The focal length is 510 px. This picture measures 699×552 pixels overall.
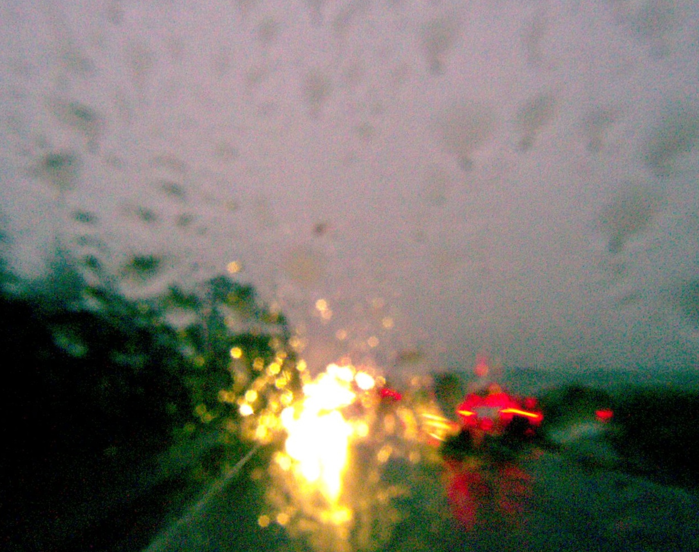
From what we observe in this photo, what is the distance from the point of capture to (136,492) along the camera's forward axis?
8504 millimetres

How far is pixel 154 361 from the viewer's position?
2172 cm

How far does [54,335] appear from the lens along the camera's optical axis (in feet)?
49.0

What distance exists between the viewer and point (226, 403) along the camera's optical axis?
37.7 meters

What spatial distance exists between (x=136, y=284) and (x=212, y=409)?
986cm

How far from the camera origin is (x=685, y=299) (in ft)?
7.34

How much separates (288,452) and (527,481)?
591 cm

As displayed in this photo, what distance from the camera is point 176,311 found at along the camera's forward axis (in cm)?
3941

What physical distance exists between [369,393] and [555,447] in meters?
23.6

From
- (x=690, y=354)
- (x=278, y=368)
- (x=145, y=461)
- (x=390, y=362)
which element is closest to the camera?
(x=690, y=354)

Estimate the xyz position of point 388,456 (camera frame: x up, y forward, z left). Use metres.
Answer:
(-4.17, 11.36, -0.90)

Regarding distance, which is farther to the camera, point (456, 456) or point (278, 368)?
point (278, 368)

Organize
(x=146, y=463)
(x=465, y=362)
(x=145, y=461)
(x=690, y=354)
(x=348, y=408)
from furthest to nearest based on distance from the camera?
(x=348, y=408) → (x=145, y=461) → (x=146, y=463) → (x=465, y=362) → (x=690, y=354)

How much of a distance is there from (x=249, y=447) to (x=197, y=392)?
21.7m

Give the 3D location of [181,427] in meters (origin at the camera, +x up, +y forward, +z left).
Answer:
(-7.60, 24.58, 8.73)

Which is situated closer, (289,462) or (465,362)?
(465,362)

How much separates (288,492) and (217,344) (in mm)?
50292

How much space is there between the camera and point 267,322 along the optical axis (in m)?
55.5

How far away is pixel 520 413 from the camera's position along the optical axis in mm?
9479

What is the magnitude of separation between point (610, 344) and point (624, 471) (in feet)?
33.1

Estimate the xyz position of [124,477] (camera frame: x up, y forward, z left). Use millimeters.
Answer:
(-4350, 10260, 5020)

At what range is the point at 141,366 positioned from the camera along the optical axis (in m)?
19.0

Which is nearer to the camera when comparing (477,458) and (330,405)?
(477,458)
